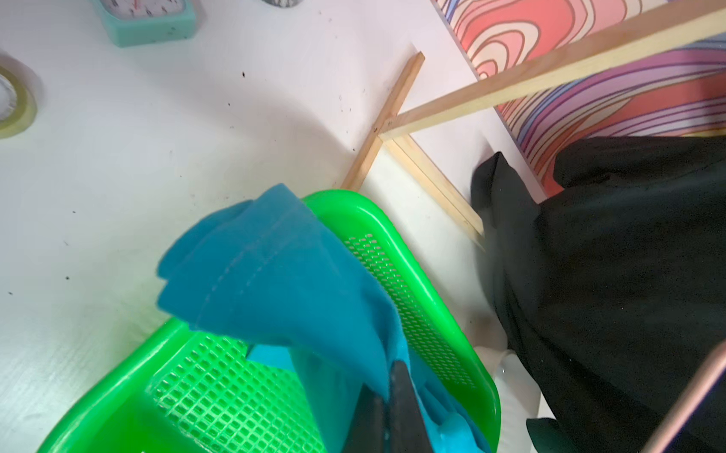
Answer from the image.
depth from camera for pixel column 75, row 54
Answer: Roughly 21.9 centimeters.
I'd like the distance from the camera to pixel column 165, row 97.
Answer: Its depth is about 24.8 centimeters.
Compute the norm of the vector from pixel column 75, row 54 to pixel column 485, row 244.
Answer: They're about 47.7 centimeters apart.
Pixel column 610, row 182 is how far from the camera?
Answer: I'd estimate 34.7 centimeters.
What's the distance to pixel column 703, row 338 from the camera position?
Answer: Roughly 27.5 centimeters from the viewpoint.
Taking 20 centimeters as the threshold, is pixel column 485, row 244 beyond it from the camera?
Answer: yes
